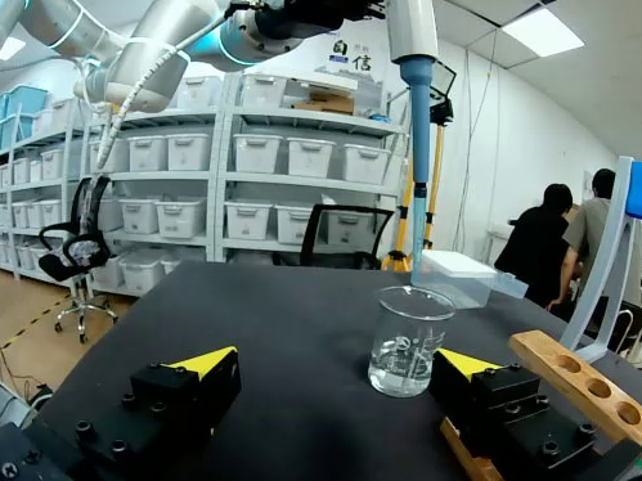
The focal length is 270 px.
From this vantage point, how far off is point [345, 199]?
Roughly 2.03 m
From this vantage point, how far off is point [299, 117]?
Roughly 1.57 m
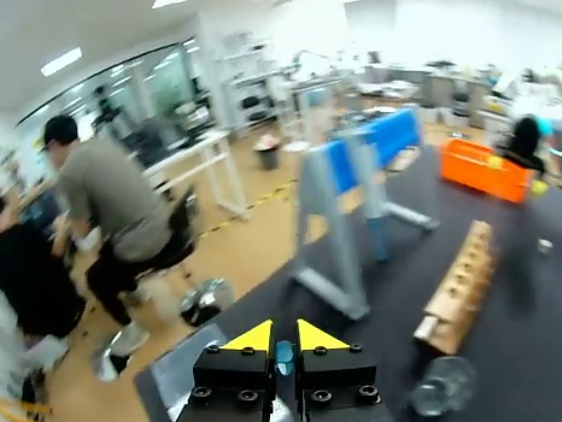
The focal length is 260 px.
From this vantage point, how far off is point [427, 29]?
Roughly 3.53 m
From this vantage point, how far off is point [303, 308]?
Roughly 0.43 m
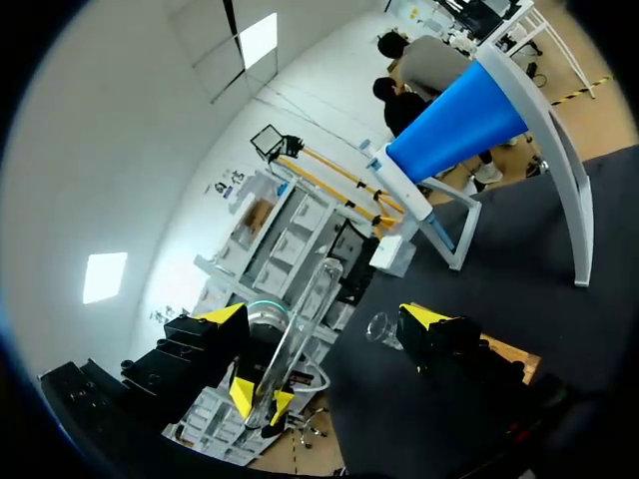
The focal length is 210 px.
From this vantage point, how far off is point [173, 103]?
Roughly 1.22 m
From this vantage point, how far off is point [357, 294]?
Roughly 1.53 m
